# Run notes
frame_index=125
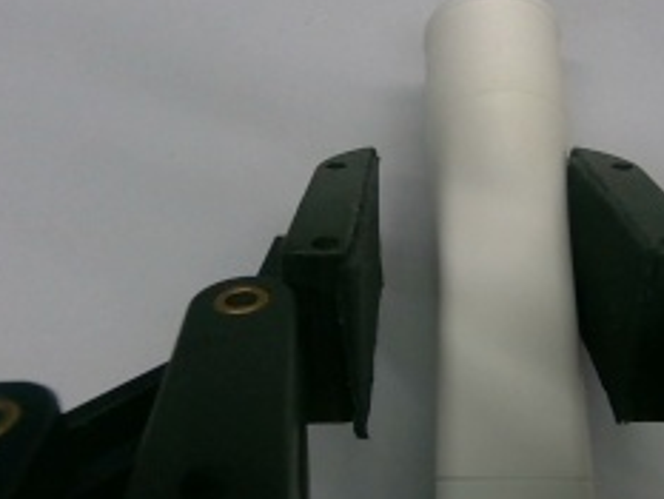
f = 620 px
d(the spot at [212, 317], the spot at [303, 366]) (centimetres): 1.2
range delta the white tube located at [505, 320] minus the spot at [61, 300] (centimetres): -3.5
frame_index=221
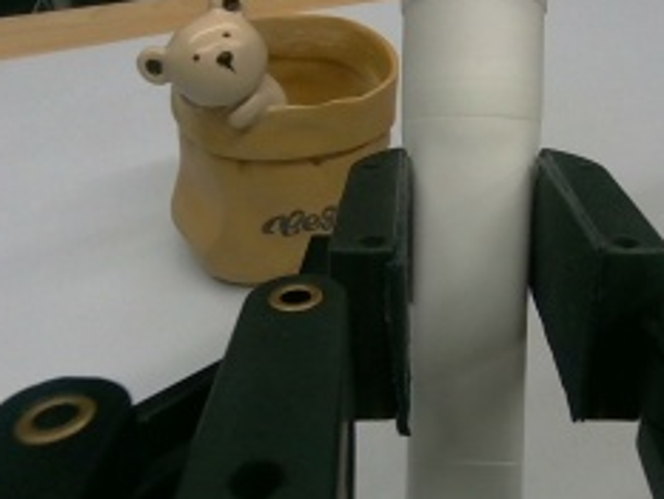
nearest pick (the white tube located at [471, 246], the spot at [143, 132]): white tube located at [471, 246]
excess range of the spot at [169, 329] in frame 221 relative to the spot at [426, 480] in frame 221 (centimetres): 13.6
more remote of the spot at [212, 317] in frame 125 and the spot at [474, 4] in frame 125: spot at [474, 4] in frame 125
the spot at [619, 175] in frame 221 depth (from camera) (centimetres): 29.5
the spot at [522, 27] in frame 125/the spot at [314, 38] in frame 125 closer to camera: spot at [522, 27] in frame 125
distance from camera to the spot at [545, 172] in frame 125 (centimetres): 8.4
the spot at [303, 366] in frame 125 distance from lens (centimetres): 7.5
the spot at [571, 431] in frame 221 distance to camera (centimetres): 19.6
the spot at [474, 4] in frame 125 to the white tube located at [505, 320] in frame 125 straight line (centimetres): 5.5
